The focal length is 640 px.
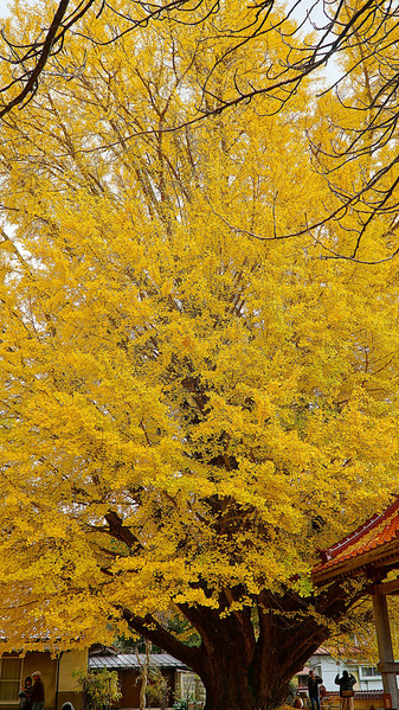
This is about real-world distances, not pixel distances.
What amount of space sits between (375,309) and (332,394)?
142 centimetres

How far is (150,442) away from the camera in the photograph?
8.06 m

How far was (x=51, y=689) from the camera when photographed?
1716 cm

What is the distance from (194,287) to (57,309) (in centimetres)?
203

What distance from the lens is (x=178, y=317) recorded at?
8190 mm

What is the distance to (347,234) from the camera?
9772mm

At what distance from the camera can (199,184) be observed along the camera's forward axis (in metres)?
11.2

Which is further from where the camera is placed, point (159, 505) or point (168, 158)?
point (168, 158)

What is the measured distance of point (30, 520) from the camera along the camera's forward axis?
8.47 metres

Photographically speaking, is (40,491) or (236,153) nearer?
(40,491)

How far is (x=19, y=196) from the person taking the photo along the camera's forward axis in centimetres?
1094

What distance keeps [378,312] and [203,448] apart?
308 cm

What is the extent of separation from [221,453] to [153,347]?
2387 mm

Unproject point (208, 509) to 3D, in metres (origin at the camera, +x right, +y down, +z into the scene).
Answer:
(0.13, 2.13, 8.78)

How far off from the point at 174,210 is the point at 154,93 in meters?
2.74

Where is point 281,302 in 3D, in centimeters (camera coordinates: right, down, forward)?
(107, -68, 832)

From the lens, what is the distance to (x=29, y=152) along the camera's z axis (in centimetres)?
1153

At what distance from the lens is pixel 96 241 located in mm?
8480

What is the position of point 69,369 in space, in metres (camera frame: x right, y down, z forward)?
(-1.74, 0.19, 8.55)

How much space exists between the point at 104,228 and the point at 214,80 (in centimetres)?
404

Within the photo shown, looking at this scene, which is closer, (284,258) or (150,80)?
(284,258)
